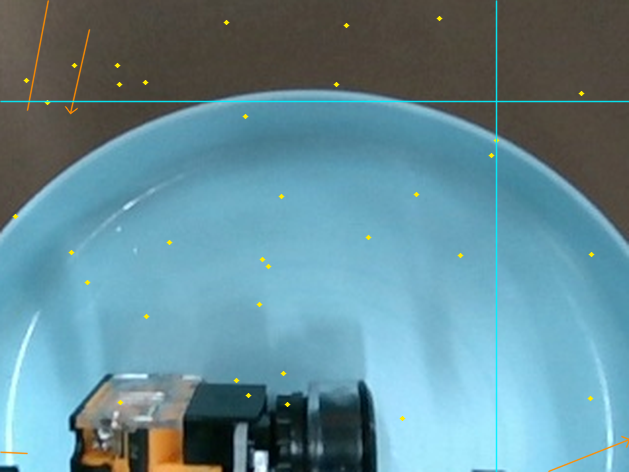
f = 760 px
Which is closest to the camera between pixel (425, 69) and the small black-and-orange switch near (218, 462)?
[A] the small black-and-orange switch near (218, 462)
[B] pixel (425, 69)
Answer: A
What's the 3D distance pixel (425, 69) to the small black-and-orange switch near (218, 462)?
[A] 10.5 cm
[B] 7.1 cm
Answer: A
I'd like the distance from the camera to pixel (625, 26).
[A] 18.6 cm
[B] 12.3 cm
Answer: A
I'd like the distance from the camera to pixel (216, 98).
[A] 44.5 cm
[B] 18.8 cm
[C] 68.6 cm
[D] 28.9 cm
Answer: B
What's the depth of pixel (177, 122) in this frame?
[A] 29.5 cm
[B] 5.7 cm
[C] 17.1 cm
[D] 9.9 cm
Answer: C
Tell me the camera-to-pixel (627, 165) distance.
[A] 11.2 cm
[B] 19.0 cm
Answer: B
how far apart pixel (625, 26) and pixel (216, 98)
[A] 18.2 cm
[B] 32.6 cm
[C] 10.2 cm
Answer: C
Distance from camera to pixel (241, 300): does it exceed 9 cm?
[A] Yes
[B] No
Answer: A
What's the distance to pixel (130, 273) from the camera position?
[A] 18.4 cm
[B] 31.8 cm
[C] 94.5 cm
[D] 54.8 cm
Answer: A
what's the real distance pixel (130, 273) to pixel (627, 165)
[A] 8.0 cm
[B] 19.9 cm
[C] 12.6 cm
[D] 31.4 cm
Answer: C
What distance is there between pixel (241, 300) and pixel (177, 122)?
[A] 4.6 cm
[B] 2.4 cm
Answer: A
